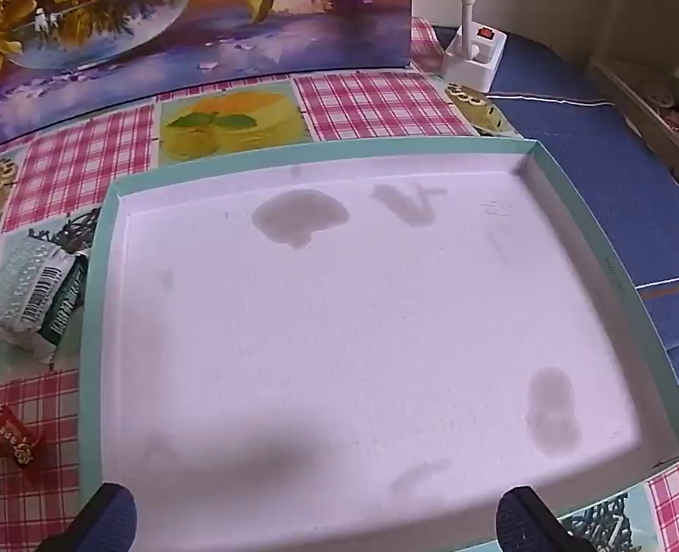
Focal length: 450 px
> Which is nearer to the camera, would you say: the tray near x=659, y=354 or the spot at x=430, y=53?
The tray near x=659, y=354, I think.
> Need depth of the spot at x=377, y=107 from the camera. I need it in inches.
That's 14.0 inches.
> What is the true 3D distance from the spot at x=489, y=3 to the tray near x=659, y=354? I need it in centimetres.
The distance is about 48.1 centimetres.
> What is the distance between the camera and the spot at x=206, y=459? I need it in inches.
Around 7.2 inches.
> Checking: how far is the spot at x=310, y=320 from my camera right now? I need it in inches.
Maybe 9.0 inches.
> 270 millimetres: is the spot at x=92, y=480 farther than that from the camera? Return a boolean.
false
